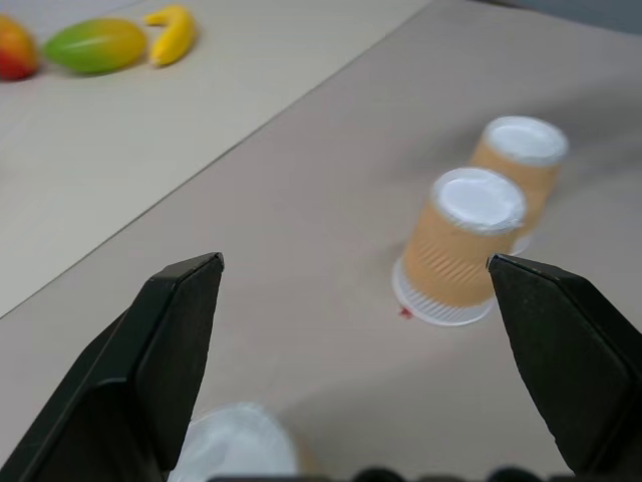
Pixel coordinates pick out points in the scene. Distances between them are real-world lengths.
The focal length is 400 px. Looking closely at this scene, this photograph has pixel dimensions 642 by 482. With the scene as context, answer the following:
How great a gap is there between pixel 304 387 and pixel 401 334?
0.07 m

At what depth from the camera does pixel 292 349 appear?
0.25 m

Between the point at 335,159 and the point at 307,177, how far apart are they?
37mm

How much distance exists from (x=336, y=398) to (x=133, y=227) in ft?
0.69

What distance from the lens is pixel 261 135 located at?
0.40 m

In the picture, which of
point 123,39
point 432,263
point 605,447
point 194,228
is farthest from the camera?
point 123,39

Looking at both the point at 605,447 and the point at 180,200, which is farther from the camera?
the point at 180,200

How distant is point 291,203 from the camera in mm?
335

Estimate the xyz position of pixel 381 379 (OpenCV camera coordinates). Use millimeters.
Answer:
(36, 82, 234)

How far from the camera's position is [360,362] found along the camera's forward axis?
24.2 cm

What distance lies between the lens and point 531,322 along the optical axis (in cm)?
8.5

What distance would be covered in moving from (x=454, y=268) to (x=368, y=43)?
0.43 meters

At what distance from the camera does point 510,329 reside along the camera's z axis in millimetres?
94

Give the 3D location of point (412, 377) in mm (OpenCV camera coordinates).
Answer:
(54, 80, 234)

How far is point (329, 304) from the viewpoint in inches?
10.59

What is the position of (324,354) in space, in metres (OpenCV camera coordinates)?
(0.002, 0.070, 0.246)

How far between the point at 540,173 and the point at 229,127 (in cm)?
29.4

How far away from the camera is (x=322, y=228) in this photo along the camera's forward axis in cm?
31.6

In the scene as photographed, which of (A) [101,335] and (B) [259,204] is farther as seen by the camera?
(B) [259,204]

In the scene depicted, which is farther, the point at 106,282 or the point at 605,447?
the point at 106,282

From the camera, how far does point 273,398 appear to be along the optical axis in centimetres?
22.7

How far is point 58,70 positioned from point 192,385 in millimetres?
574

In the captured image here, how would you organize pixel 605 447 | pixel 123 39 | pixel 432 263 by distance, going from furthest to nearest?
pixel 123 39 > pixel 432 263 > pixel 605 447
